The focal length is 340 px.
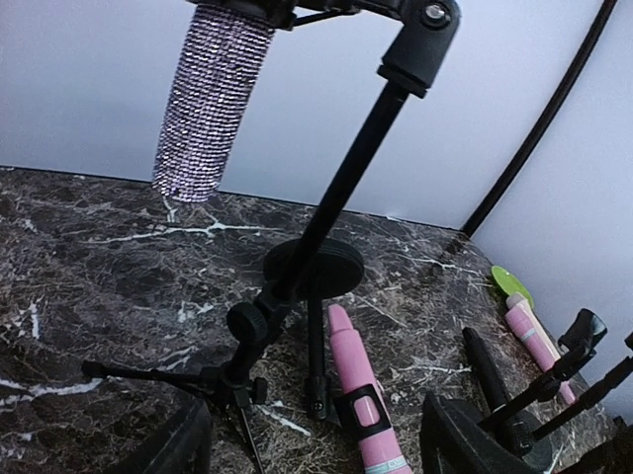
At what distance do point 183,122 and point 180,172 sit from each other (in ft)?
0.077

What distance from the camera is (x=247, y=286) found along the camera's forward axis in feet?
1.292

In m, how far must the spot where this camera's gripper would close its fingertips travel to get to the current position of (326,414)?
0.216

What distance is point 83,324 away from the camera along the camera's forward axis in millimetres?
256

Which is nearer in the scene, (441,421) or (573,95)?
(441,421)

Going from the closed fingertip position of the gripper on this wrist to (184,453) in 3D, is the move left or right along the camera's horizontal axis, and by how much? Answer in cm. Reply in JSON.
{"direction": "left", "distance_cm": 3.4}

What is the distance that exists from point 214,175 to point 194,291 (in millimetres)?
225

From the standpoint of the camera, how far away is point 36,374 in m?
0.196

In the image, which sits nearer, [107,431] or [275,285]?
[275,285]

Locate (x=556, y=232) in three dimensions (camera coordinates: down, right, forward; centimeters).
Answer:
(-1.7, 67.6, 75.5)

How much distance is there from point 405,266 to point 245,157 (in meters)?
0.339

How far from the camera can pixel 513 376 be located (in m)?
0.474

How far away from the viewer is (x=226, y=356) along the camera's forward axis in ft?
1.000

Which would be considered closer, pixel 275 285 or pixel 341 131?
pixel 275 285

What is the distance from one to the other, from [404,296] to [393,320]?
7.1 cm

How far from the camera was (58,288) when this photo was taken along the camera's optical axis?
0.872 ft

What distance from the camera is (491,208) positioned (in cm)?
93.0

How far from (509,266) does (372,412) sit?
0.809 m

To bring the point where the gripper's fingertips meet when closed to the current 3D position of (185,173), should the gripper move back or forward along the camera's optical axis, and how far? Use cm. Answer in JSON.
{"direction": "forward", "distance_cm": 5.6}

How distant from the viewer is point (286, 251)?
0.334 meters

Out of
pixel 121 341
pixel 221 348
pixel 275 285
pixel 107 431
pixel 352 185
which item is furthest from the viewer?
pixel 221 348

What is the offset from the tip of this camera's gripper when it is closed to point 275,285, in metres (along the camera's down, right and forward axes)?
(-0.030, -0.019, 0.078)

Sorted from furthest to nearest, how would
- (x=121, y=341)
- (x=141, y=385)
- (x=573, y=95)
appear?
(x=573, y=95)
(x=121, y=341)
(x=141, y=385)

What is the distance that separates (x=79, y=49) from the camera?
317 millimetres

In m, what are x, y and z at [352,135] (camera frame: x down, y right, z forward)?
(-0.185, 0.080, 0.590)

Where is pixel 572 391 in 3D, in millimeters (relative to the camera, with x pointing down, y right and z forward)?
(323, 557, 514)

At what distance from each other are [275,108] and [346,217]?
255 millimetres
